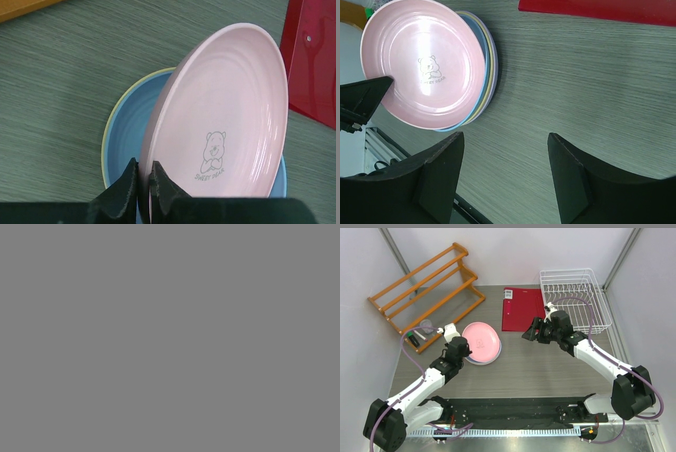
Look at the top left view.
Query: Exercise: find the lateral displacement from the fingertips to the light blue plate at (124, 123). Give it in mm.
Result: 22 mm left
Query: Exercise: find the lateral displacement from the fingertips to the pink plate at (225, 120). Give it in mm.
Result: 69 mm right
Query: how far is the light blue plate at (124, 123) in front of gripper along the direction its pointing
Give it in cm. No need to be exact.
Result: 7 cm
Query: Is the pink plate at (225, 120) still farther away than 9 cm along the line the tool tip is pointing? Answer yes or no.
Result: no
